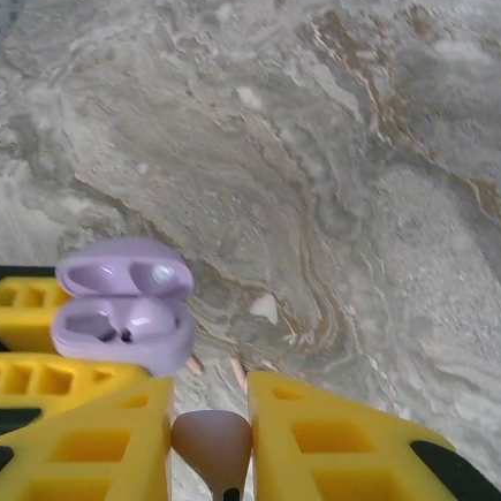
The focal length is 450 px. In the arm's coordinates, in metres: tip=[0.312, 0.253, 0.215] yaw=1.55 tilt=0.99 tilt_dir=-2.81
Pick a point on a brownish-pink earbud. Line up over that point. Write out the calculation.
Brownish-pink earbud: pixel (212, 440)
Going straight down, the gripper lands at: (210, 394)
Error right in the image ≈ 0.003 m
Error up in the image ≈ -0.009 m
Image right, in the arm's axes = (cos(yaw), sin(yaw)) = (cos(1.55), sin(1.55)) = (0.021, 1.000)
Image up, in the arm's axes = (-sin(yaw), cos(yaw)) = (-1.000, 0.021)
Move = error right · image right + error up · image up = 0.003 · (0.021, 1.000) + (-0.009) · (-1.000, 0.021) = (0.009, 0.003) m
Target = tip + move = (0.312, 0.253) + (0.009, 0.003) = (0.321, 0.256) m
Distance to move = √(0.009² + 0.003²) = 0.009 m
Already lined up (within 0.02 m)? 0.009 < 0.02, so yes
